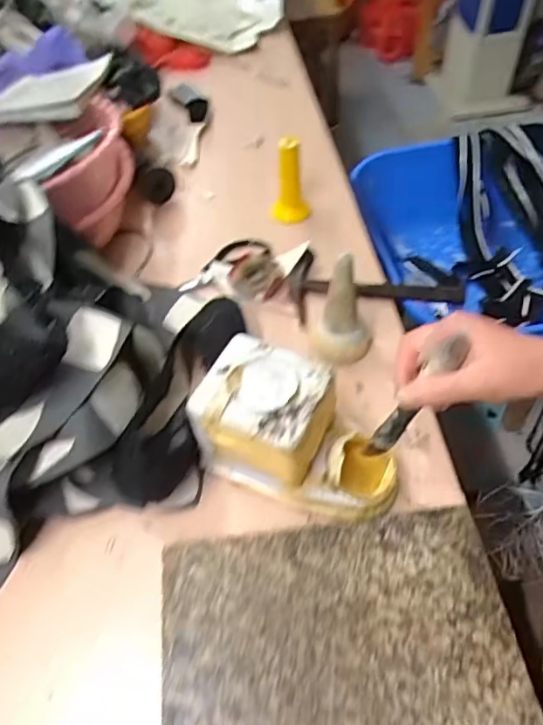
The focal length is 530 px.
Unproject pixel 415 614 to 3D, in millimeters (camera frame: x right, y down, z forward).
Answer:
(126, 221, 466)

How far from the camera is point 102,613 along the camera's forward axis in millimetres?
508

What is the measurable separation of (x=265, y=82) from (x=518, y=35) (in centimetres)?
174.4

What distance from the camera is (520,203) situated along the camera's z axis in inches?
44.26

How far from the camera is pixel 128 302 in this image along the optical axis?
2.252 ft

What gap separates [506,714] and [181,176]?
2.815ft

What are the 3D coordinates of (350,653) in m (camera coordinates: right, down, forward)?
(0.067, 0.247, 0.451)

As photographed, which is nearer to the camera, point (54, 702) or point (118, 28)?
point (54, 702)

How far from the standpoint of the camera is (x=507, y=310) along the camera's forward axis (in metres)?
1.058

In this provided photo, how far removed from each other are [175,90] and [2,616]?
0.974m

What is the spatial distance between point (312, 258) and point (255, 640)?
0.504 meters

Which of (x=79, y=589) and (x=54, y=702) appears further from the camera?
(x=79, y=589)

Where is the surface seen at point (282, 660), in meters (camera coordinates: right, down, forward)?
(0.009, 0.253, 0.451)

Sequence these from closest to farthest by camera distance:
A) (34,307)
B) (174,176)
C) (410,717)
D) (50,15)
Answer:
(410,717)
(34,307)
(174,176)
(50,15)

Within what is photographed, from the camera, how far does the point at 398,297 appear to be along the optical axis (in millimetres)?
703

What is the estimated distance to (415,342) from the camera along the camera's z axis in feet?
1.405

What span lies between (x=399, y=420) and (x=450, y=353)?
8.4cm

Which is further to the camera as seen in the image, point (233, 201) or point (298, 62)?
point (298, 62)

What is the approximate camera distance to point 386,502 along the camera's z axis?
52.8 centimetres

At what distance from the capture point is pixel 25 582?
0.515m

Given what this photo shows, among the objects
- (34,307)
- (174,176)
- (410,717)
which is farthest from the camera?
(174,176)

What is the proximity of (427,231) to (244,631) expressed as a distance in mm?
935

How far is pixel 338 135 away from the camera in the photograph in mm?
2417
